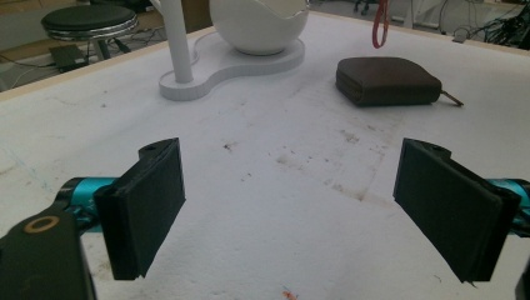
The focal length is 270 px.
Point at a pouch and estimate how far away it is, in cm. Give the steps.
Pixel: (378, 80)
Edge pixels: (336, 81), (440, 81)
Size in the image = 440 - 336 = 104 px
Real size ≈ 11.3 cm
Distance from the camera = focal length × real size / size in the image = 270 × 11.3 / 104 = 29.3 cm
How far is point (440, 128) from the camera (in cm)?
28.6
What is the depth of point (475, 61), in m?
0.454
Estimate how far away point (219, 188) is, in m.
0.208
